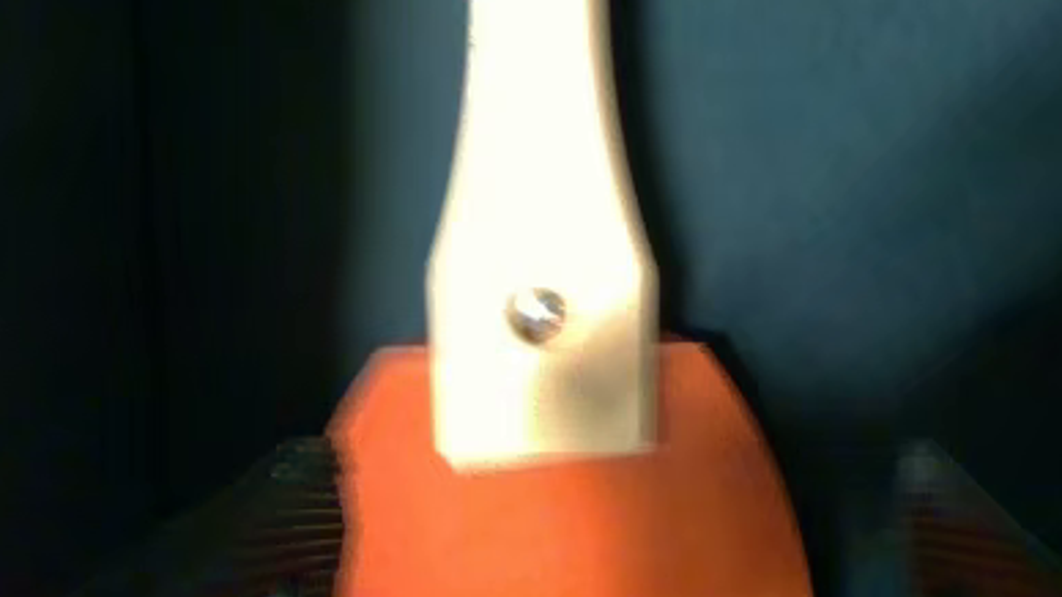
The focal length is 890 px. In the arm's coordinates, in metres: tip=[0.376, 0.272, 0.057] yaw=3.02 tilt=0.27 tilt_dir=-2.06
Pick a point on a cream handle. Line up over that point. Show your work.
Cream handle: at (537, 269)
Going straight down, the gripper lands at: (589, 347)
Gap right in the picture ≈ -0.008 m
Gap up in the picture ≈ 0.013 m
Picture right, in the arm's axes = (cos(yaw), sin(yaw)) = (cos(3.02), sin(3.02)) = (-0.993, 0.121)
Picture up, in the arm's axes = (-sin(yaw), cos(yaw)) = (-0.121, -0.993)
Move = gap right · picture right + gap up · picture up = -0.008 · (-0.993, 0.121) + 0.013 · (-0.121, -0.993) = (0.006, -0.014) m
Target = tip + move = (0.376, 0.272) + (0.006, -0.014) = (0.382, 0.258) m
Distance to move = √(0.006² + (-0.014)²) = 0.015 m
Lined up to begin with (within 0.02 m)? 0.015 < 0.02, so yes
